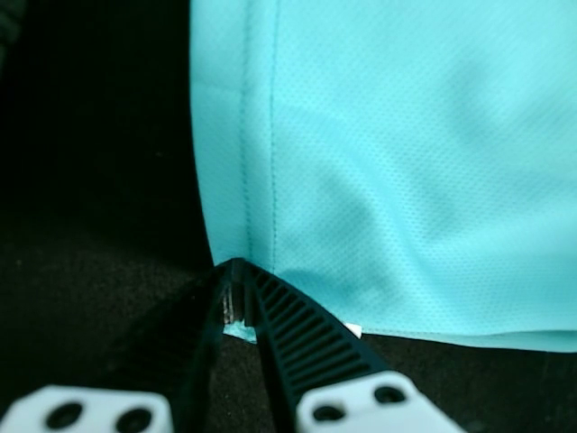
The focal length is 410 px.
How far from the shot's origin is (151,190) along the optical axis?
139 mm

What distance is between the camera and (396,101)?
13.2 cm

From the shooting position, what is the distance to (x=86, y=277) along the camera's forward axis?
14.8 centimetres

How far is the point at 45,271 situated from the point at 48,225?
0.02 metres

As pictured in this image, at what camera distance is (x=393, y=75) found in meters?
0.13

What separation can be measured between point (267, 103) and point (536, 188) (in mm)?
93

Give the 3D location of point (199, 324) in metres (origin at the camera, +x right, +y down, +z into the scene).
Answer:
(-0.021, 0.026, 0.097)

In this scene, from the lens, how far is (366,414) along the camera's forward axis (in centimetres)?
7.4

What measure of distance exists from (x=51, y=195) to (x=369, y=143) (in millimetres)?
108

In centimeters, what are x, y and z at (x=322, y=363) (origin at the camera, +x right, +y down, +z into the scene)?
(0.7, 3.1, 8.7)

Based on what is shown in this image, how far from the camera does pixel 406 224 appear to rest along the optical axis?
0.14 metres

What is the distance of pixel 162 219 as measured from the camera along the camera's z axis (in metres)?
0.14

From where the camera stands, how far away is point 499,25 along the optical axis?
12.8 cm

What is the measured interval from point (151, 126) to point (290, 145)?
0.153 feet
